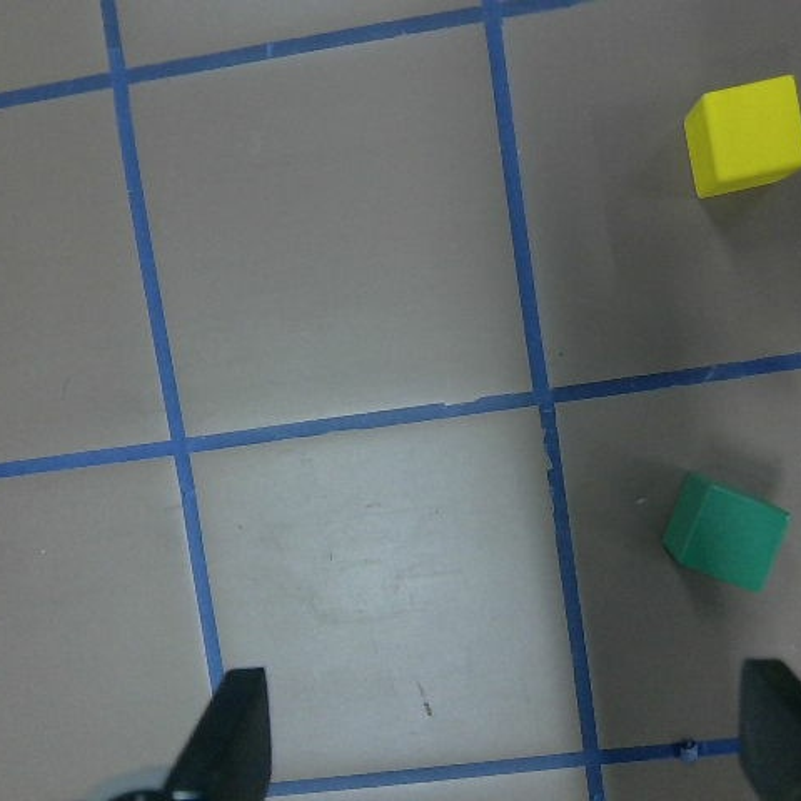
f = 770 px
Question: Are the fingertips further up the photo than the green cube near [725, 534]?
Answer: No

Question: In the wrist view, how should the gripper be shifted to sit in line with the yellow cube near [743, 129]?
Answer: Right 6.1 in, up 7.0 in

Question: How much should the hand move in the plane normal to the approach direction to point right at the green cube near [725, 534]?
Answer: Right 6.0 in, down 1.9 in

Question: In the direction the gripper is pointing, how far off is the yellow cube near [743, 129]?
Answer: 11.0 in

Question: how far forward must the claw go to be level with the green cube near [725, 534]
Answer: 11.0 in

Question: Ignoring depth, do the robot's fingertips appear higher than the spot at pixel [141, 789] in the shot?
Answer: Yes

